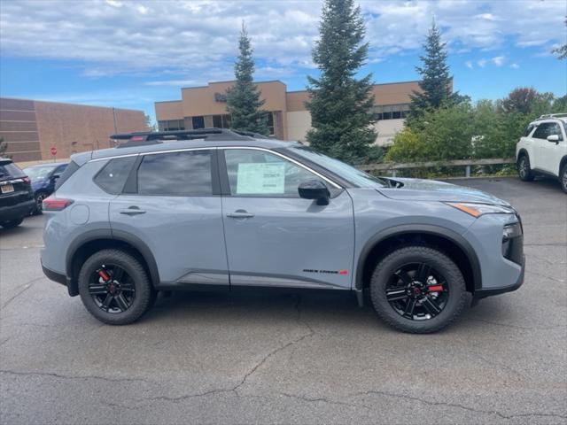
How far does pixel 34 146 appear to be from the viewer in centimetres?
6662

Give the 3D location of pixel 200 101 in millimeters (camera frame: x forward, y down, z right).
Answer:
(55344, -13259, -9878)

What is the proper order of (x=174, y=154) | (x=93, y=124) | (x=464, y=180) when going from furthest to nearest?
(x=93, y=124)
(x=464, y=180)
(x=174, y=154)

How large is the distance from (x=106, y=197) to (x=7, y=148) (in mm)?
65609

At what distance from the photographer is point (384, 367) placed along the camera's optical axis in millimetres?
3572

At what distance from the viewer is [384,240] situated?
3.98 m

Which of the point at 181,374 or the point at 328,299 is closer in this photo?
the point at 181,374

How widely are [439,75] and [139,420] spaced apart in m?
30.7

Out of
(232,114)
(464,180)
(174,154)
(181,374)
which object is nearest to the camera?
(181,374)

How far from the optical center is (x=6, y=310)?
5332 mm

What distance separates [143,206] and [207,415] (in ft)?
6.85

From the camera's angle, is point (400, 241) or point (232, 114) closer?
point (400, 241)

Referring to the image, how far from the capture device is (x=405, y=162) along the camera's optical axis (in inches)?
588

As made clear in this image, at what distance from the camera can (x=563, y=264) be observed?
602cm

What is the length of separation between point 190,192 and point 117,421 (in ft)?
6.78

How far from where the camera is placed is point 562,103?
1515cm

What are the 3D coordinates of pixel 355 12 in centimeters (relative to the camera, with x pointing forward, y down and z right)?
(1886, -812, 293)

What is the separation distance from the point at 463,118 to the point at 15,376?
45.1ft

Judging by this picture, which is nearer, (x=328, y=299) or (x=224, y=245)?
(x=224, y=245)

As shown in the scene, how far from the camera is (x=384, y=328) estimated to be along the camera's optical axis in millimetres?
4281

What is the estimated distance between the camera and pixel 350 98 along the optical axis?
59.7 feet

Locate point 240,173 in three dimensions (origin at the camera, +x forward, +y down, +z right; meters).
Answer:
(4.35, -0.36, -0.40)

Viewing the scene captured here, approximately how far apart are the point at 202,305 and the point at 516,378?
312 cm
